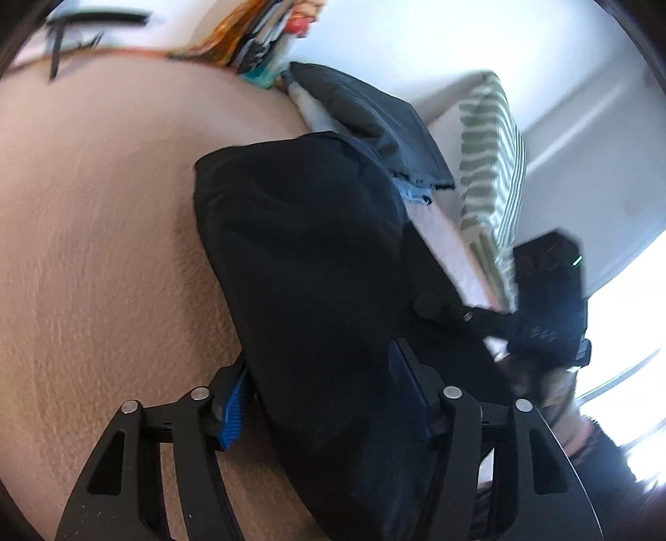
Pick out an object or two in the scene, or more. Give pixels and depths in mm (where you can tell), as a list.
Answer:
- pink carpet (104, 233)
- black pants (308, 258): 137 mm

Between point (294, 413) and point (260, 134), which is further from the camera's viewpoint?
point (260, 134)

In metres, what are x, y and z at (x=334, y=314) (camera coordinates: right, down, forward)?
(0.002, 0.020, 0.131)

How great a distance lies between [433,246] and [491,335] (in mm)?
248

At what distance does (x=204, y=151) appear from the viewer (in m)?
0.174

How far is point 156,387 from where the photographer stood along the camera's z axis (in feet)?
0.280

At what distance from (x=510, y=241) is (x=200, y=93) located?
112.4 cm

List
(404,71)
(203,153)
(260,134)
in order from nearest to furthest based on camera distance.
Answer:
(203,153) < (260,134) < (404,71)

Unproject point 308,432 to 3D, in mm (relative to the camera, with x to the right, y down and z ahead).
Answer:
(-9, 70, 98)

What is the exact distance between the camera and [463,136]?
21.94 inches

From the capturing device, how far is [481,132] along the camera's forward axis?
0.532m

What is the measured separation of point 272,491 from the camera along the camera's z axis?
0.088m

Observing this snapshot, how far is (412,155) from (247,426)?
0.389 meters

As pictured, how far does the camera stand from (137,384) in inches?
3.16

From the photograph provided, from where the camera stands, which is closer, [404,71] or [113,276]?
[113,276]

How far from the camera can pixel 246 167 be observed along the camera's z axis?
138 millimetres

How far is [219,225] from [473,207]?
2.120ft

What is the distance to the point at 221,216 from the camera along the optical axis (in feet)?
0.400
